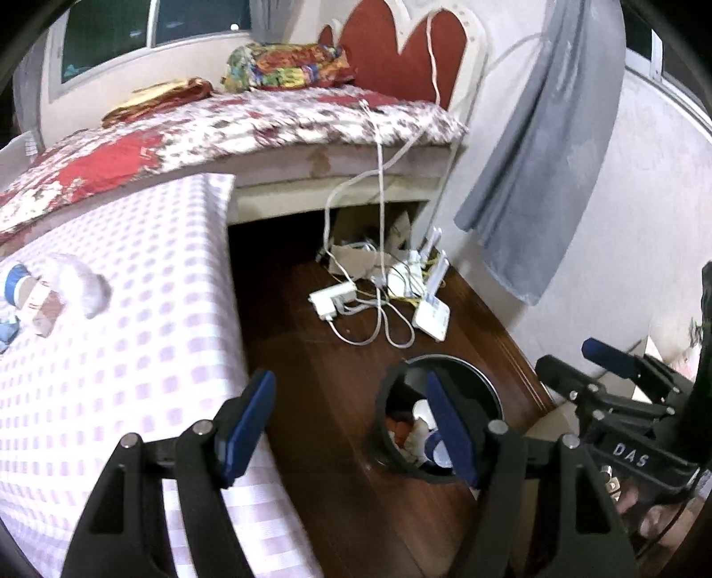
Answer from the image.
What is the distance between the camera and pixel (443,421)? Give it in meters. About 0.091 metres.
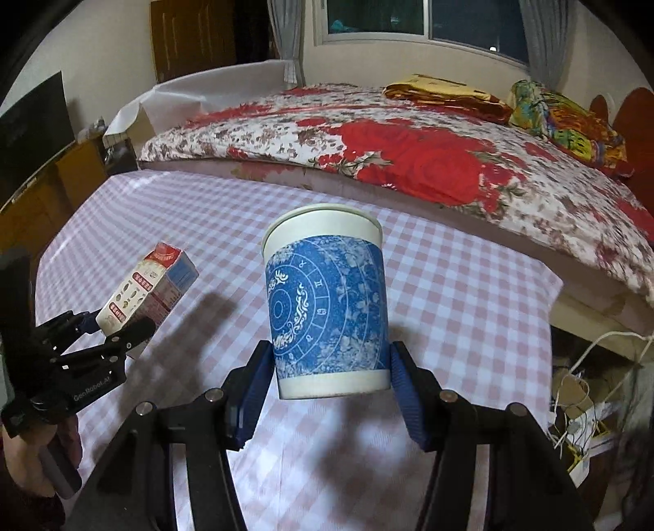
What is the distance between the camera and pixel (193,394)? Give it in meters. About 0.198 metres.
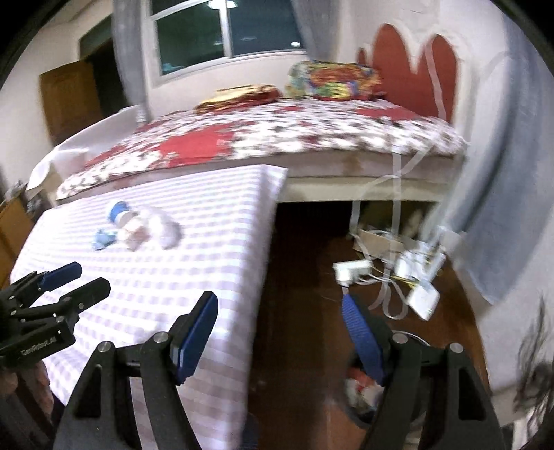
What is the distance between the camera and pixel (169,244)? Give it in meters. About 0.358 metres.
